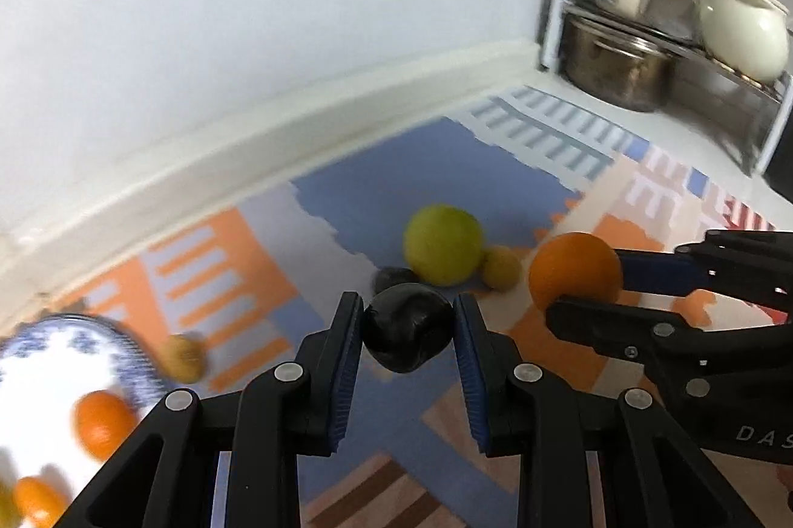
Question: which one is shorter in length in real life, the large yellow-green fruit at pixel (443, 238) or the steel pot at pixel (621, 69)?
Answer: the large yellow-green fruit

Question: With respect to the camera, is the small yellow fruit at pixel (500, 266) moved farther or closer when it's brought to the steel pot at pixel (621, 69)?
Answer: farther

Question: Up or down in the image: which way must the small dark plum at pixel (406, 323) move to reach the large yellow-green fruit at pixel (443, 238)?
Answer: up

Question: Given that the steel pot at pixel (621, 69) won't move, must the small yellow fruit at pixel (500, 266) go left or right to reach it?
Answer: right

